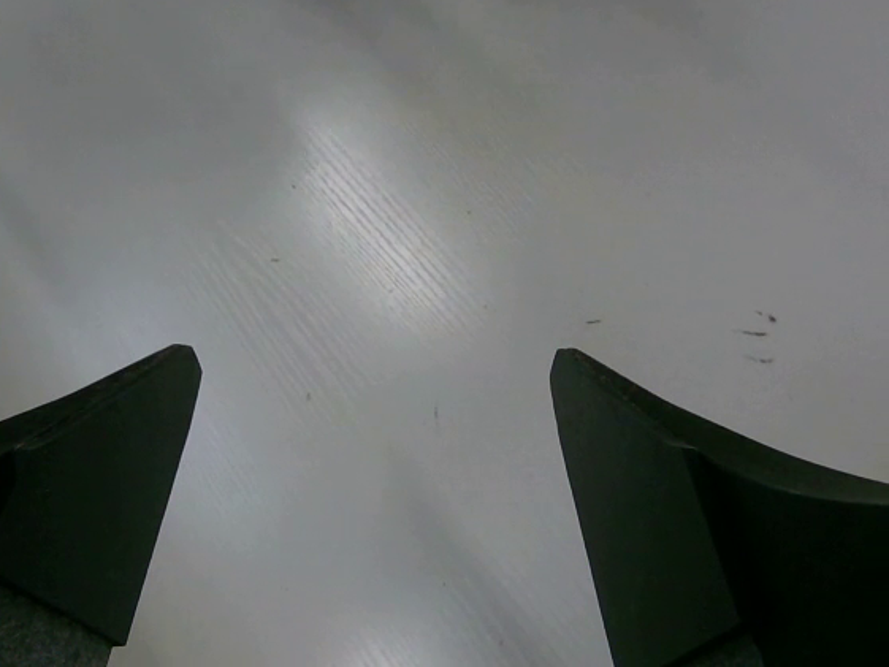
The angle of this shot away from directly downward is 7°.
